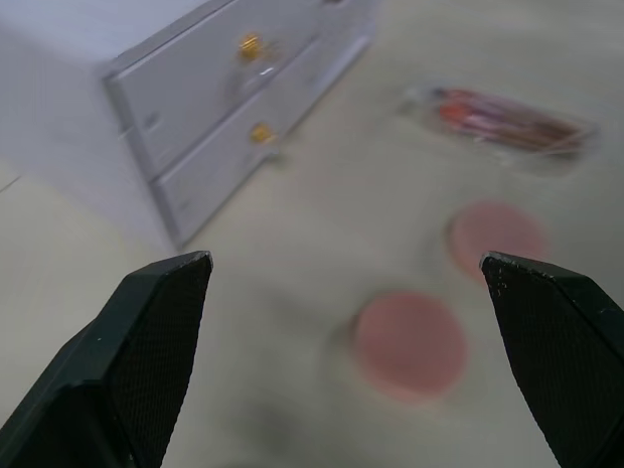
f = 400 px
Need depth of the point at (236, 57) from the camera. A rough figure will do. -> 20 centimeters
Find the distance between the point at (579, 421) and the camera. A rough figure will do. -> 7 centimeters
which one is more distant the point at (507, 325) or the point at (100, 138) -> The point at (100, 138)
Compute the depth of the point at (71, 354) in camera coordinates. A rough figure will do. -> 6 centimeters
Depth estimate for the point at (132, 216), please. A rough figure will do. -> 22 centimeters
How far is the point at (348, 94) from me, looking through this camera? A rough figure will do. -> 34 centimeters
